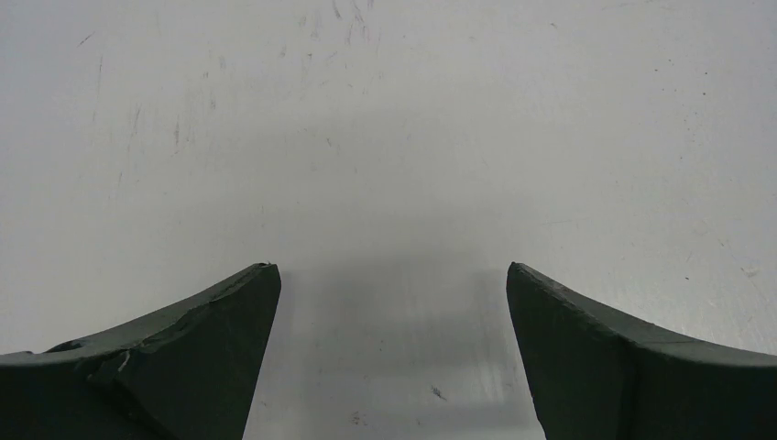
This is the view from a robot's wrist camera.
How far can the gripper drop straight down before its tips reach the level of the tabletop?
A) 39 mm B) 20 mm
A

